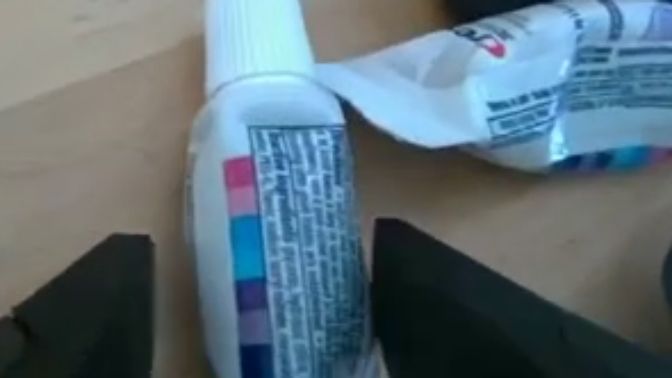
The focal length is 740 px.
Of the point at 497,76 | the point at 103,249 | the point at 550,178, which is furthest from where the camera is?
the point at 550,178

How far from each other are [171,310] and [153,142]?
0.025 meters

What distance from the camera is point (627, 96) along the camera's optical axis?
0.424 feet

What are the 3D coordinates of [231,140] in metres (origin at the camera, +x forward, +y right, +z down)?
(0.097, -0.014, -0.006)

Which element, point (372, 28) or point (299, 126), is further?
point (372, 28)

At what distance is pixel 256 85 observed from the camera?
0.331 feet

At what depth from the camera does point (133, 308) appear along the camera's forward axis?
0.086 meters

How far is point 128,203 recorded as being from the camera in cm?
10.7

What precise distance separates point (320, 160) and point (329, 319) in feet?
0.067

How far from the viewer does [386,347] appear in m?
0.103

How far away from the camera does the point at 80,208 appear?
10.4 centimetres

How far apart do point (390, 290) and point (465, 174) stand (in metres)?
0.040

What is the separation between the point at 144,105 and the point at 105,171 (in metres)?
0.012

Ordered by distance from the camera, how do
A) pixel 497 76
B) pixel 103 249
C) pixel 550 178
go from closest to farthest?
pixel 103 249 < pixel 497 76 < pixel 550 178

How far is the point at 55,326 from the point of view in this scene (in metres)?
0.070

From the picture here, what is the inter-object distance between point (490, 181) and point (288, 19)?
48mm

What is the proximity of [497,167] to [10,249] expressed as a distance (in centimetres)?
8.3

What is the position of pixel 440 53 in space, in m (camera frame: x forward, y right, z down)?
(0.114, 0.015, -0.020)

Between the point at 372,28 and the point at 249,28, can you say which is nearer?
the point at 249,28

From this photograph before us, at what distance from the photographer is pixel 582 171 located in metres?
0.137

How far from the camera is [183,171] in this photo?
112 mm

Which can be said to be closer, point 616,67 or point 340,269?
point 340,269

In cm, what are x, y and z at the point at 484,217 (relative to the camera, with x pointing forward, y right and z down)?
(13.3, 2.4, 0.4)
